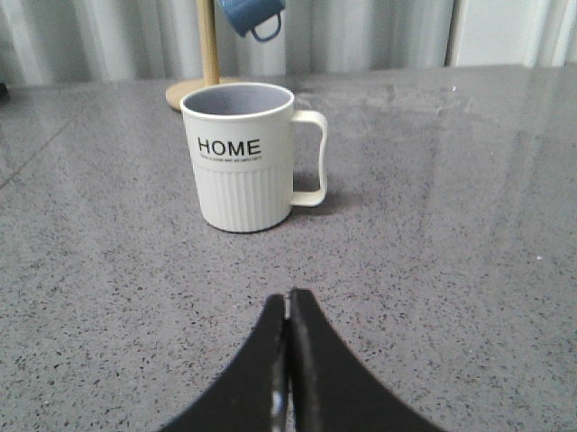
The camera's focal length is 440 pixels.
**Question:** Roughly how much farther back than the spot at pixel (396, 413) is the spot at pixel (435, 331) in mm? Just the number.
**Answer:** 195

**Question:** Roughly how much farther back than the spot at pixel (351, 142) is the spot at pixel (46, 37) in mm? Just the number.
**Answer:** 202

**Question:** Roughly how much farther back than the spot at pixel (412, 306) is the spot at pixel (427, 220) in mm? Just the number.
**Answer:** 82

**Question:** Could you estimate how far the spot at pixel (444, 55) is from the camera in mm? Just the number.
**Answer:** 756

